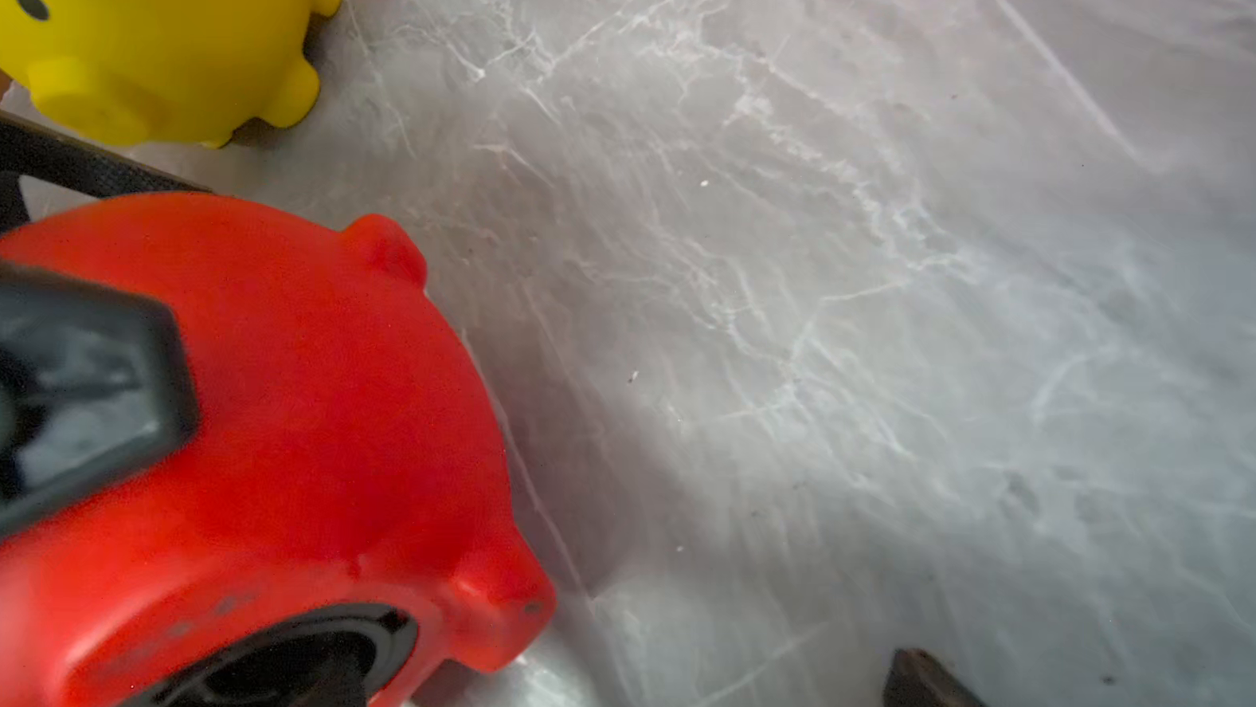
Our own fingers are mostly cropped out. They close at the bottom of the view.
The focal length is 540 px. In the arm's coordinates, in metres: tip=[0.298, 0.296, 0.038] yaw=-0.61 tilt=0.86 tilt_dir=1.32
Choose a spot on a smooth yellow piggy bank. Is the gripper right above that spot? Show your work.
Smooth yellow piggy bank: pixel (142, 12)
Spot straight below the gripper: (669, 660)
Gap right in the image ≈ -0.148 m
Gap up in the image ≈ 0.171 m
Image right, in the arm's axes = (cos(yaw), sin(yaw)) = (cos(-0.61), sin(-0.61)) = (0.820, -0.573)
Image up, in the arm's axes = (-sin(yaw), cos(yaw)) = (0.573, 0.820)
Move = gap right · image right + gap up · image up = -0.148 · (0.820, -0.573) + 0.171 · (0.573, 0.820) = (-0.023, 0.225) m
Goal = tip + move = (0.298, 0.296) + (-0.023, 0.225) = (0.275, 0.521) m
Length of the move = √((-0.023)² + 0.225²) = 0.226 m
Lined up (within 0.02 m)? 0.226 ≥ 0.02, so no
